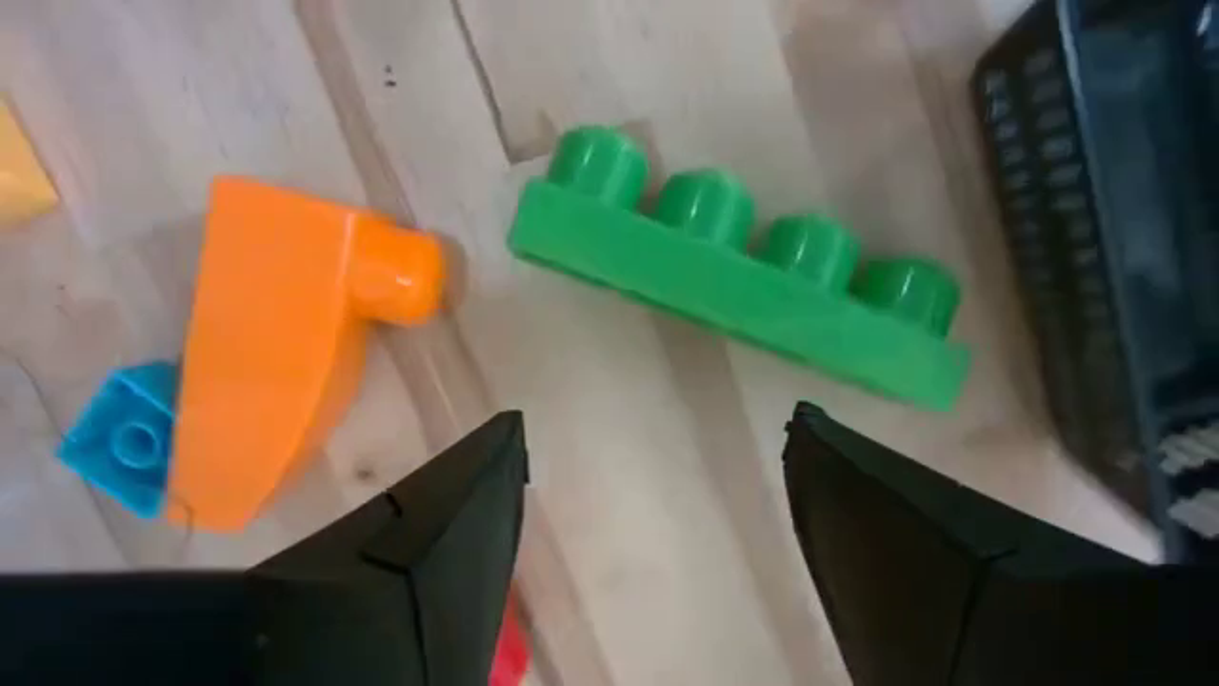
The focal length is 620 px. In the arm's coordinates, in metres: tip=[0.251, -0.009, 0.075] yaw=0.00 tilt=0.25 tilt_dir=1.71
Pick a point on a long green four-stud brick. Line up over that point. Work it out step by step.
Long green four-stud brick: at (743, 269)
Spot straight below the gripper: (649, 364)
Error right in the image ≈ 0.023 m
Error up in the image ≈ 0.030 m
Image right, in the arm's axes = (cos(yaw), sin(yaw)) = (cos(0.00), sin(0.00)) = (1.000, 0.000)
Image up, in the arm's axes = (-sin(yaw), cos(yaw)) = (0.000, 1.000)
Move = error right × image right + error up × image up = 0.023 × (1.000, 0.000) + 0.030 × (0.000, 1.000) = (0.023, 0.030) m
New position = tip + move = (0.251, -0.009) + (0.023, 0.030) = (0.274, 0.021) m
Distance to move = √(0.023² + 0.030²) = 0.038 m
Lined up before moving (within 0.02 m)? 0.038 ≥ 0.02, so no
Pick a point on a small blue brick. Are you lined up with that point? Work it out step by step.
Small blue brick: at (120, 443)
Spot straight below the gripper: (649, 364)
Error right in the image ≈ -0.150 m
Error up in the image ≈ -0.020 m
Image right, in the arm's axes = (cos(yaw), sin(yaw)) = (cos(0.00), sin(0.00)) = (1.000, 0.000)
Image up, in the arm's axes = (-sin(yaw), cos(yaw)) = (0.000, 1.000)
Move = error right × image right + error up × image up = -0.150 × (1.000, 0.000) + (-0.020) × (0.000, 1.000) = (-0.150, -0.020) m
New position = tip + move = (0.251, -0.009) + (-0.150, -0.020) = (0.101, -0.029) m
Distance to move = √((-0.150)² + (-0.020)²) = 0.151 m
Lined up (within 0.02 m)? 0.151 ≥ 0.02, so no
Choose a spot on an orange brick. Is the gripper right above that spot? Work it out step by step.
Orange brick: at (269, 343)
Spot straight below the gripper: (649, 364)
Error right in the image ≈ -0.100 m
Error up in the image ≈ 0.010 m
Image right, in the arm's axes = (cos(yaw), sin(yaw)) = (cos(0.00), sin(0.00)) = (1.000, 0.000)
Image up, in the arm's axes = (-sin(yaw), cos(yaw)) = (0.000, 1.000)
Move = error right × image right + error up × image up = -0.100 × (1.000, 0.000) + 0.010 × (0.000, 1.000) = (-0.100, 0.010) m
New position = tip + move = (0.251, -0.009) + (-0.100, 0.010) = (0.151, 0.001) m
Distance to move = √((-0.100)² + 0.010²) = 0.100 m
Lined up (within 0.02 m)? 0.100 ≥ 0.02, so no
